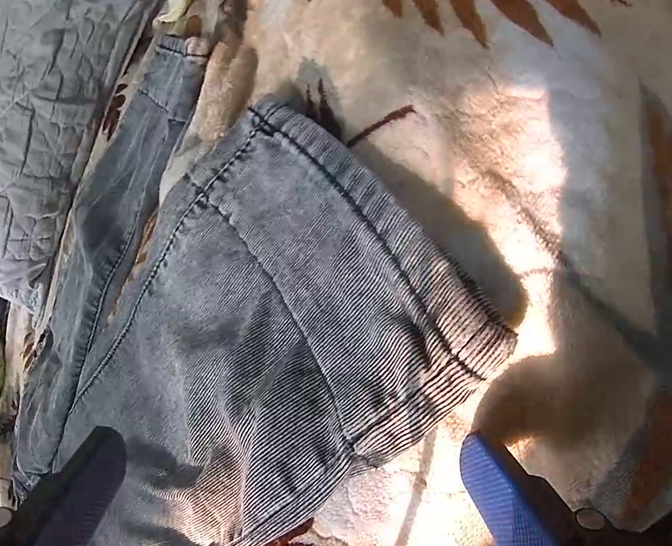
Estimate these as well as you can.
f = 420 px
Which is farther from the spot the photo was taken from, the pants at pixel (x=266, y=298) or pixel (x=19, y=47)?

Pixel (x=19, y=47).

What's the distance from my viewpoint to the blanket at pixel (x=587, y=170)?

About 10.9 cm.

Farther one, pixel (x=326, y=230) or pixel (x=234, y=214)?

Pixel (x=234, y=214).

Need the farther of pixel (x=180, y=495) and pixel (x=4, y=28) from the camera.

Pixel (x=4, y=28).

How far is pixel (x=180, y=495) located from the blanket at pixel (x=587, y=170)?

About 22.3 cm.

